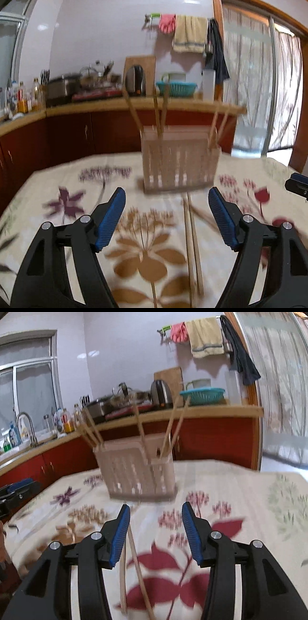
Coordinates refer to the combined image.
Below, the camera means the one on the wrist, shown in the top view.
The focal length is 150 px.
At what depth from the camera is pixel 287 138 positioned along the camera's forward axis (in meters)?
1.326

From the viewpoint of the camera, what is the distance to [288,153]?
140.6 cm

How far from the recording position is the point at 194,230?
0.767 ft

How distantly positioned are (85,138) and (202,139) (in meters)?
0.654

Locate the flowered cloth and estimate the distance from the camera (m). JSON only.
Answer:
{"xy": [56, 190], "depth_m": 0.333}

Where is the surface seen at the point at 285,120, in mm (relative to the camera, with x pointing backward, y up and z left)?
(-1227, 426, -1623)

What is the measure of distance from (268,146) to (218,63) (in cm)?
108.7

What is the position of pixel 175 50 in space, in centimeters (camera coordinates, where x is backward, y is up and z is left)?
(-90.4, 78.7, -14.5)

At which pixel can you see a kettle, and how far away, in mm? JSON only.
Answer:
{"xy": [134, 80], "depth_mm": 837}

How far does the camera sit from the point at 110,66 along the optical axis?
0.615 metres

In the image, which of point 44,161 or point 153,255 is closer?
point 153,255

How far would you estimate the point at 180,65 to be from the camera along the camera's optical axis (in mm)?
1002

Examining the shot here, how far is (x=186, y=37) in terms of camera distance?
0.829m

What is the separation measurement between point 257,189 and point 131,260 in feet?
1.179

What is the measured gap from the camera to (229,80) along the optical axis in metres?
1.182

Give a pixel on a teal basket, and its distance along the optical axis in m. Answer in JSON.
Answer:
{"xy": [176, 89], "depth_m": 0.853}

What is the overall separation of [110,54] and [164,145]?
1182 millimetres

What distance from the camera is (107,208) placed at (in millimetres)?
88

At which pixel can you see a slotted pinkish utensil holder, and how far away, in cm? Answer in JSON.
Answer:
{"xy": [180, 161], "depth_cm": 29.9}

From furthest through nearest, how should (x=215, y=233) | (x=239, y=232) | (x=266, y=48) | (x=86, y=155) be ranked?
1. (x=266, y=48)
2. (x=86, y=155)
3. (x=215, y=233)
4. (x=239, y=232)

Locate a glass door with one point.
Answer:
(262, 83)

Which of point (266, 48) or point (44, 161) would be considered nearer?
point (44, 161)
